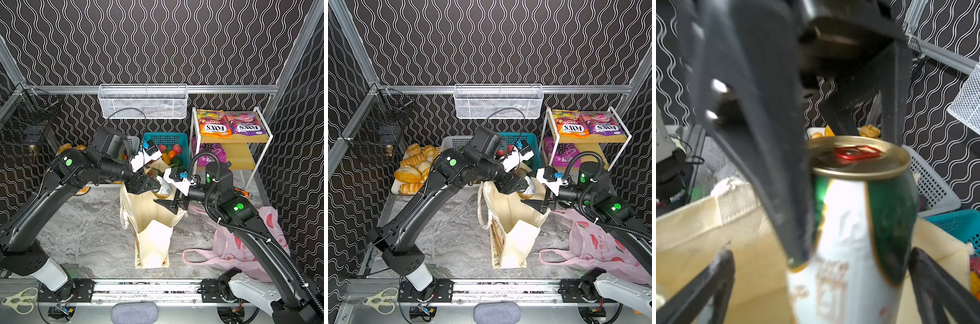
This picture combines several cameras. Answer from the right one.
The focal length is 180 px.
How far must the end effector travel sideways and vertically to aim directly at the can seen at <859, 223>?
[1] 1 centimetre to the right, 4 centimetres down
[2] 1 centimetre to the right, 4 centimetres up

2

